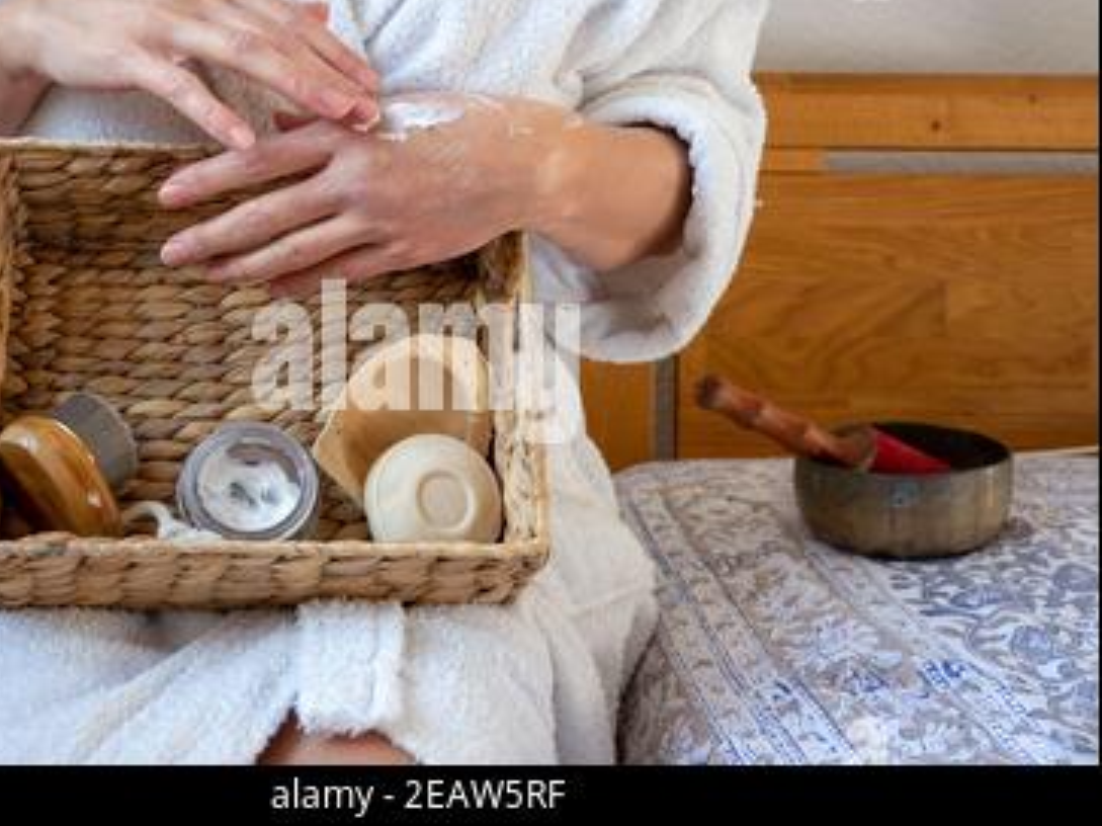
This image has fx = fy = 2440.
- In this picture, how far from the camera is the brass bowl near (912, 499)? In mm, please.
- 1432 millimeters
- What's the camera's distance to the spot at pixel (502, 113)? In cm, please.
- 109.3 centimeters
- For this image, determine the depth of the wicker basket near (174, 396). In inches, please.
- 44.1 inches
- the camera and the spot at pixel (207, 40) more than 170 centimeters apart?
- no
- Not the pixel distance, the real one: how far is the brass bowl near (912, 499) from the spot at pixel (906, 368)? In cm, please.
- 38.3 centimeters
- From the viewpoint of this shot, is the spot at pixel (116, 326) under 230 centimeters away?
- yes
